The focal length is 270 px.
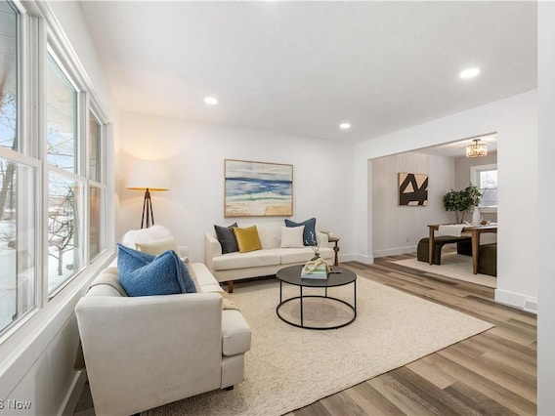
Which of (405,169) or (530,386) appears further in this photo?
(405,169)

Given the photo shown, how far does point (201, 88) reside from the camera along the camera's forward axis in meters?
3.02

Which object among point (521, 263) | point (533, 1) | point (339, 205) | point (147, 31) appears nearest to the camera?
point (533, 1)

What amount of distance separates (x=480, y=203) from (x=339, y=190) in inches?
161

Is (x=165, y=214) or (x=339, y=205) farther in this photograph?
(x=339, y=205)

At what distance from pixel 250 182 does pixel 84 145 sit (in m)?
2.57

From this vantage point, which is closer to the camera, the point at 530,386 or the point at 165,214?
the point at 530,386

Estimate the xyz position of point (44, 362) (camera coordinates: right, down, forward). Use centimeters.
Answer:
(-102, 68, 122)

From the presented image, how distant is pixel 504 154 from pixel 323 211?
2.90 meters

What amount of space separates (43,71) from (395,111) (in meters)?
3.63

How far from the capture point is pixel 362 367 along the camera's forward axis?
6.10 ft

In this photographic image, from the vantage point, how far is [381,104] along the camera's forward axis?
335 cm

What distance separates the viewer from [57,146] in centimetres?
174

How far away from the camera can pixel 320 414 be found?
57.7 inches

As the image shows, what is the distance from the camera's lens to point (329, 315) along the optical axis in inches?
107

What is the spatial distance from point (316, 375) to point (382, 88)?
9.38 ft

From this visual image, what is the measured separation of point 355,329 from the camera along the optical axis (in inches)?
95.1

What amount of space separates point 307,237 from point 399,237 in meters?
2.94

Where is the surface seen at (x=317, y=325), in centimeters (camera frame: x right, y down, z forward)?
(38, 111, 250)

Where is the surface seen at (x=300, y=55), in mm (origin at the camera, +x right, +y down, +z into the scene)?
(204, -1327, 2305)

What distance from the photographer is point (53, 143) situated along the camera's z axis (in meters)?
1.68

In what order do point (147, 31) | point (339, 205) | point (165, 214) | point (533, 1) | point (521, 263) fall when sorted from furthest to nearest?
point (339, 205) > point (165, 214) > point (521, 263) > point (147, 31) > point (533, 1)

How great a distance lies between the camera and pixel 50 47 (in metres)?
1.58
